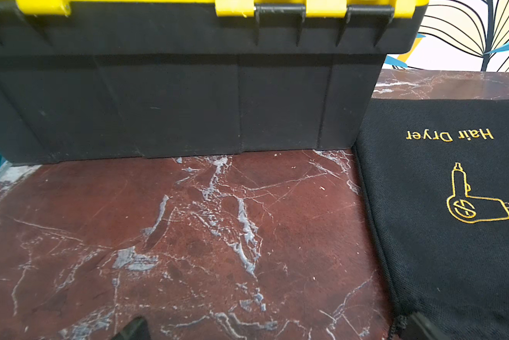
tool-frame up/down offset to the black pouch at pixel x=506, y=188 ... down 2.8 centimetres
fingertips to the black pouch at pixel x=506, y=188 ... 26.2 centimetres
